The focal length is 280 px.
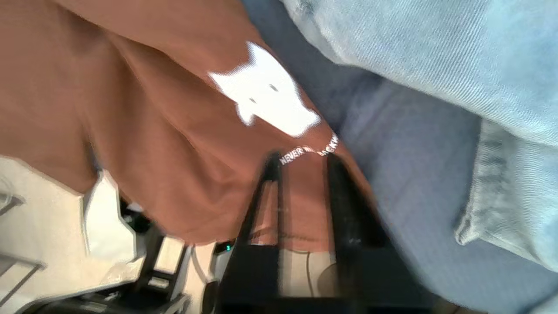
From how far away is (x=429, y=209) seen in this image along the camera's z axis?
0.754ft

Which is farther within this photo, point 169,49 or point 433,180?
point 433,180

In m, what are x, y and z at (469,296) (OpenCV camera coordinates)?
(0.190, 0.138, 0.280)

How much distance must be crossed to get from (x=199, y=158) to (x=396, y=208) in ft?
0.540

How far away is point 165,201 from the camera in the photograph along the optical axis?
22.7 cm

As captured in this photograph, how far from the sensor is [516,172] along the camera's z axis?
16.6 cm

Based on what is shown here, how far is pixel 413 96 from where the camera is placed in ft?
0.570

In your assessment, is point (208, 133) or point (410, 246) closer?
point (208, 133)

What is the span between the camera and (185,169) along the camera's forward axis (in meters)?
0.213

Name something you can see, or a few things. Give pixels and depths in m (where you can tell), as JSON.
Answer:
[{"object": "brown cloth", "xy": [130, 108], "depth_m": 0.194}, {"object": "lettering", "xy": [304, 150]}]

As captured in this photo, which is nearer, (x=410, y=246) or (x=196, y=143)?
(x=196, y=143)

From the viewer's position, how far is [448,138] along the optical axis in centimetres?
18.8

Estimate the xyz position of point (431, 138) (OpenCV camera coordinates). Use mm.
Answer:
(102, -14, 190)

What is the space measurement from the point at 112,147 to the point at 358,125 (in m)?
0.175

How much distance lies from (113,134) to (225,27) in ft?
0.388

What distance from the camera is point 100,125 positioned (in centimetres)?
19.2

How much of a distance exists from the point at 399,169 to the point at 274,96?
11.9cm

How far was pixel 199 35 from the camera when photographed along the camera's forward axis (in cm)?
13.8
